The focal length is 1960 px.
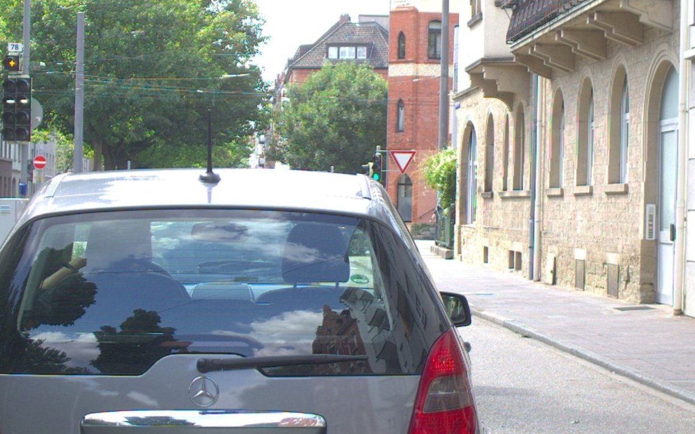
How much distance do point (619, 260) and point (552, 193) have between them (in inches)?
285

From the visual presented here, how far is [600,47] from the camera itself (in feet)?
107

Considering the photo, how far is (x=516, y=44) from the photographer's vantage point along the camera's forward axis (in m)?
41.0

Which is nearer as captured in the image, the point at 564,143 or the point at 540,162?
the point at 564,143

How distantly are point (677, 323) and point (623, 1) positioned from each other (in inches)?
217

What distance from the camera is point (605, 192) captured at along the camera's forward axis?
112ft

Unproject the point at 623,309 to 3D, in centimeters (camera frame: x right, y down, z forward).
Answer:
(399, 133, 2835)

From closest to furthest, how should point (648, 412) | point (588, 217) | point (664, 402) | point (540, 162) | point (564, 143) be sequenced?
1. point (648, 412)
2. point (664, 402)
3. point (588, 217)
4. point (564, 143)
5. point (540, 162)

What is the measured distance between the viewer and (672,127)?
2954cm

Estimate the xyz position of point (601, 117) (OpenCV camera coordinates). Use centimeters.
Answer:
(456, -178, 3535)

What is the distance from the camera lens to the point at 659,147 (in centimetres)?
2977

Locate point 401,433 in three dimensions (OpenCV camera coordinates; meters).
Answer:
(0.15, 0.60, 5.50)

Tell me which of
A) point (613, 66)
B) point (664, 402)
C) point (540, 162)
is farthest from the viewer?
point (540, 162)

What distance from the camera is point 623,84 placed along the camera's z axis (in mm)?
32747

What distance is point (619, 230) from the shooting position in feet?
108

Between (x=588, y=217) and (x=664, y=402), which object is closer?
(x=664, y=402)

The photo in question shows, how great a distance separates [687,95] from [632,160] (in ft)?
12.0

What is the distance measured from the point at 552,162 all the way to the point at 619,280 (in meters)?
7.03

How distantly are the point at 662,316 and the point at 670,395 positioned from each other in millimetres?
10558

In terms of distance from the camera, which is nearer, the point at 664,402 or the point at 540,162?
the point at 664,402

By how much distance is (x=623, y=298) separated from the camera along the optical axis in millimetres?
31556

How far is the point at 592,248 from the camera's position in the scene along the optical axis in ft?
116

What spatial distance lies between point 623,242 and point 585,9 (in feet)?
12.6
